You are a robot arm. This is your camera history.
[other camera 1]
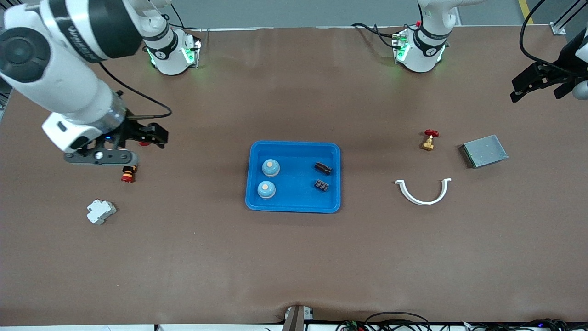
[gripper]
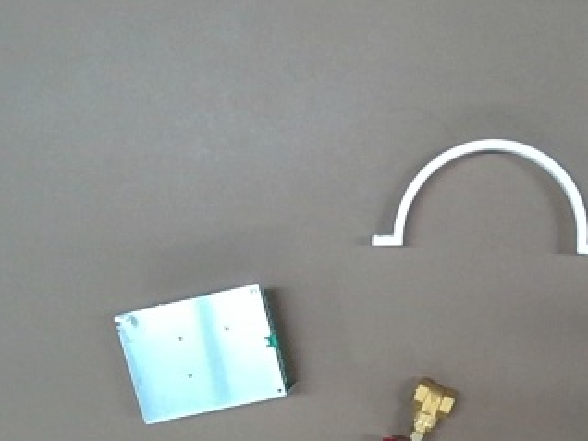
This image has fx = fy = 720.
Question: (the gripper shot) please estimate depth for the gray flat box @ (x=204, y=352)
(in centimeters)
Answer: 62.1 centimeters

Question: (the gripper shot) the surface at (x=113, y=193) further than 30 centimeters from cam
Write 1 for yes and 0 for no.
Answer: 1

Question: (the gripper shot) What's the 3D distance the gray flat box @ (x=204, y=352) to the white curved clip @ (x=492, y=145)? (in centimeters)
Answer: 29.9 centimeters

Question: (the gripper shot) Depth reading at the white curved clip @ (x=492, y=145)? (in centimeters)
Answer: 58.5 centimeters

